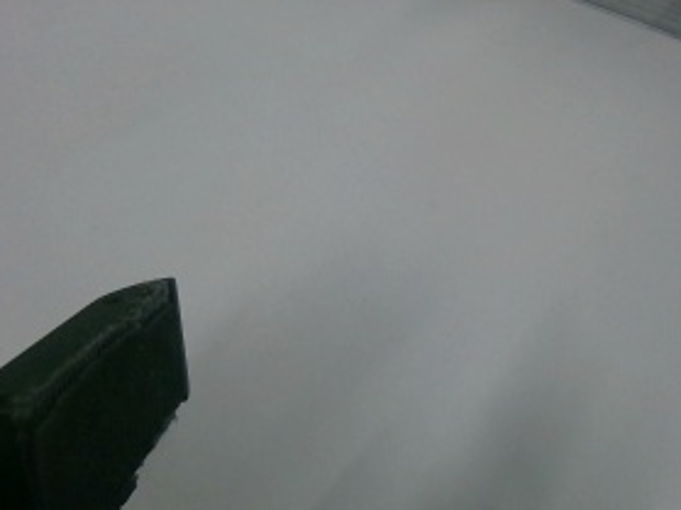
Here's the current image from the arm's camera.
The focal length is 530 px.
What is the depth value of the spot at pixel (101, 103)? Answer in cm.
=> 24.9 cm
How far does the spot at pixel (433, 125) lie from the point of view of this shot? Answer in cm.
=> 23.6 cm
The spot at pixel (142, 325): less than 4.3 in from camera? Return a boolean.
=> true
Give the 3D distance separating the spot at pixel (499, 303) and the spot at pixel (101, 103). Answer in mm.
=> 195 mm
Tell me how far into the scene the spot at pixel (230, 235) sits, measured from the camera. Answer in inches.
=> 7.8 in
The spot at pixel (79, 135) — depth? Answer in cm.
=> 23.5 cm
